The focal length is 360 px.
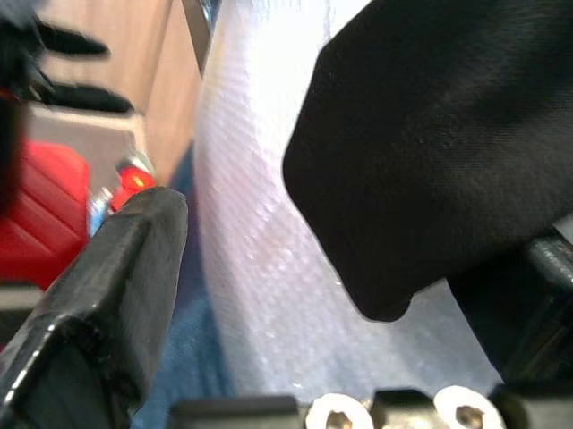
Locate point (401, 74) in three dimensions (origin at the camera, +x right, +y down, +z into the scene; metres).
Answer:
(0.023, -0.027, 0.072)

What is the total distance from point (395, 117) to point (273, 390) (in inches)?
7.28

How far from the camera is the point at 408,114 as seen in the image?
72 mm

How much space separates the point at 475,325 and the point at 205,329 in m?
0.293

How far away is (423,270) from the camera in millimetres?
71

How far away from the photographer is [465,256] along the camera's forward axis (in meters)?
0.063

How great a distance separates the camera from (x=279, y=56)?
220 millimetres

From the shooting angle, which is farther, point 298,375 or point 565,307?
point 298,375

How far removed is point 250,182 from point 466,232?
0.603 feet

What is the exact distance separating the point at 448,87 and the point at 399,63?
0.037 feet

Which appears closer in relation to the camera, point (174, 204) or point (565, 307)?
point (565, 307)

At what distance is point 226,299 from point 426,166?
23.3 cm

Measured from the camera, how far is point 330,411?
61 millimetres

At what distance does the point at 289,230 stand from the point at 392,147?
127 millimetres

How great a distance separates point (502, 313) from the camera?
0.219 ft

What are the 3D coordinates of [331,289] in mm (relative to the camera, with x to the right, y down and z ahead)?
(20, 36, 166)

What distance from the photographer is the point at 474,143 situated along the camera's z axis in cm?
6.5

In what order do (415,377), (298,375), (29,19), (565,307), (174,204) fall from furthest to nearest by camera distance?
(29,19) → (298,375) → (415,377) → (174,204) → (565,307)

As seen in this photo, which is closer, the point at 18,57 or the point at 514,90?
the point at 514,90

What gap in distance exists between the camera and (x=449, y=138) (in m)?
0.067

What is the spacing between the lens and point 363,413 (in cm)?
6.1

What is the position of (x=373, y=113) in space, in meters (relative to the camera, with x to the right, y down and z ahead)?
(0.019, -0.021, 0.078)

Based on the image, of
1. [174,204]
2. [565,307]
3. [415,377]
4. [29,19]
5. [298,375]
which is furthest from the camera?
[29,19]
